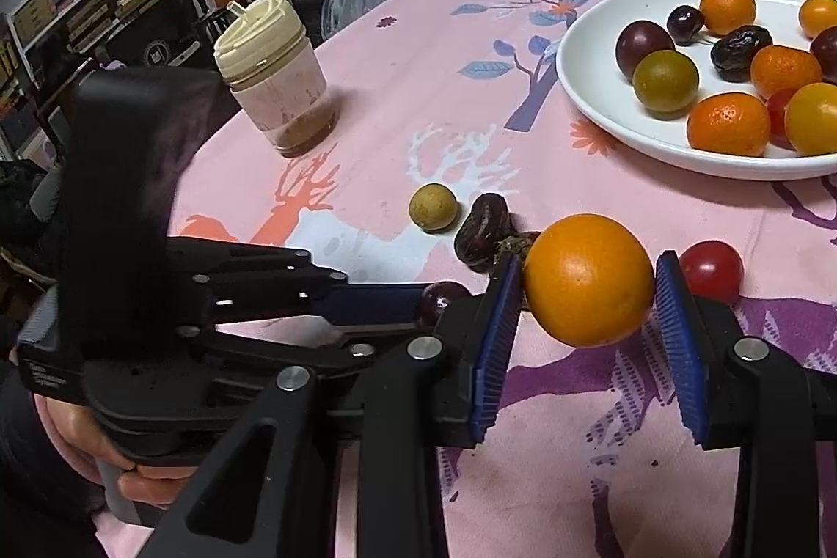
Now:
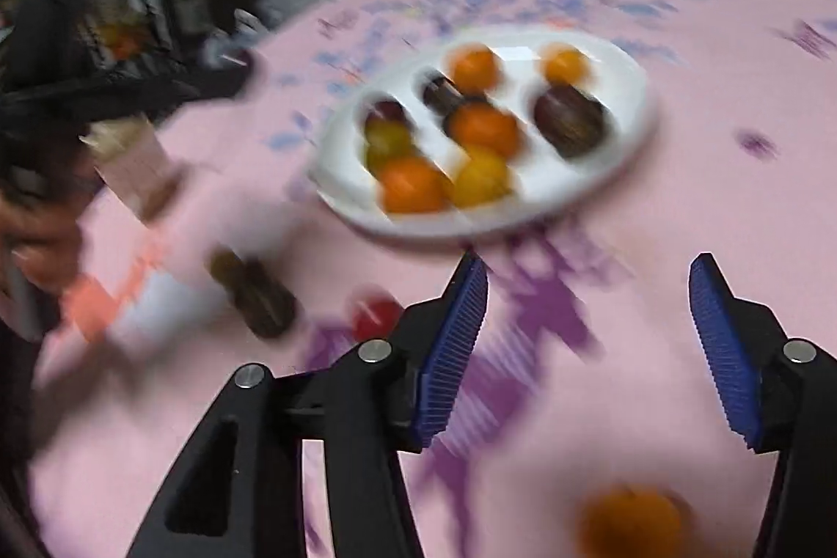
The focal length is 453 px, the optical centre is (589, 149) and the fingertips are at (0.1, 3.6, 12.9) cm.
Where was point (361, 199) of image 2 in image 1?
[645, 128]
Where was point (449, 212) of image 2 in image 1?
[763, 148]
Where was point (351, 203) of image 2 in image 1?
[638, 131]
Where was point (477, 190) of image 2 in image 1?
[832, 125]
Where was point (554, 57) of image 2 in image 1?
[818, 6]
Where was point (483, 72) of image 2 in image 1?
[745, 13]
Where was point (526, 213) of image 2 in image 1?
out of view
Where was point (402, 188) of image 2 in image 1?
[720, 117]
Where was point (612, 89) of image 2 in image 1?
out of view
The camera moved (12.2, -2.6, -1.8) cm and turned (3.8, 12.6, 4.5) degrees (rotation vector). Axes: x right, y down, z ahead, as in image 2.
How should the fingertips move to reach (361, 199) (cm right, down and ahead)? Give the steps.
Same point in image 1: (645, 128)
Lens distortion: too large to triangulate
Depth by eye ≈ 27.8 cm
Right of the camera ≈ -15.5 cm
Down from the camera ≈ 3.4 cm
Offset = (right, down, depth) - fingertips = (-15.5, 3.4, 27.8) - (0.1, 3.6, 12.9) = (-15.6, -0.2, 14.9) cm
Between the fingers? no
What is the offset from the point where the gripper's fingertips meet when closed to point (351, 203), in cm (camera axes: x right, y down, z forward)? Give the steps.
Same point in image 1: (638, 131)
Lens distortion: too large to triangulate
Depth by eye ≈ 26.5 cm
Right of the camera ≈ -15.5 cm
Down from the camera ≈ 3.5 cm
Offset = (right, down, depth) - fingertips = (-15.5, 3.5, 26.5) - (0.1, 3.6, 12.9) = (-15.6, -0.1, 13.6) cm
Between the fingers? no
